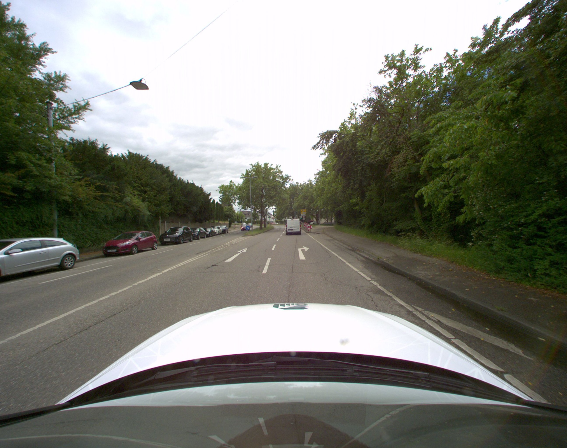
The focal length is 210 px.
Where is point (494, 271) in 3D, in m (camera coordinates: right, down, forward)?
(5.45, 1.26, 5.59)

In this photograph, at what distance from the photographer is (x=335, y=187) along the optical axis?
24631 mm

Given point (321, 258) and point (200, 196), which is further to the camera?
point (200, 196)

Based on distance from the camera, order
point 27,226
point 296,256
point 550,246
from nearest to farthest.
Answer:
point 550,246 < point 296,256 < point 27,226

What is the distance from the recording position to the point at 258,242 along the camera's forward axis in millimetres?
17175

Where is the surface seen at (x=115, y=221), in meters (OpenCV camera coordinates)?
(-13.12, -0.13, 16.17)

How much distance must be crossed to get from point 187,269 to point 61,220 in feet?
35.0

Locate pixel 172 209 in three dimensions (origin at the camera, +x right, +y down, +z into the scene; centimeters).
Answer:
(-1433, -160, 2641)

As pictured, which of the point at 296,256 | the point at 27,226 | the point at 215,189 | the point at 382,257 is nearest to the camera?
the point at 382,257

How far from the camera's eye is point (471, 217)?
275 inches

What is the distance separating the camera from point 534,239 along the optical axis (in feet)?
15.7

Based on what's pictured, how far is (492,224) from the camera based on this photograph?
560 centimetres

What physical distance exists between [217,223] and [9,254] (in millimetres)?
45683

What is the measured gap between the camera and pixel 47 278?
23.5 feet

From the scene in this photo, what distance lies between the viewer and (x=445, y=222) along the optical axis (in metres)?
9.76

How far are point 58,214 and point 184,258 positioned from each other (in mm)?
8256

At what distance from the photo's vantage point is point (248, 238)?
2196cm

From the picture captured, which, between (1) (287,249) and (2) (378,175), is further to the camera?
(2) (378,175)

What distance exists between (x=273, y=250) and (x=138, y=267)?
6.10 metres

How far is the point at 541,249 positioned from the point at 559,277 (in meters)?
0.90

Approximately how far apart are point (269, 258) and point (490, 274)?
7.12 metres

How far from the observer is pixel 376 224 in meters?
18.1

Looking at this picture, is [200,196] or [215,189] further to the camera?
[215,189]
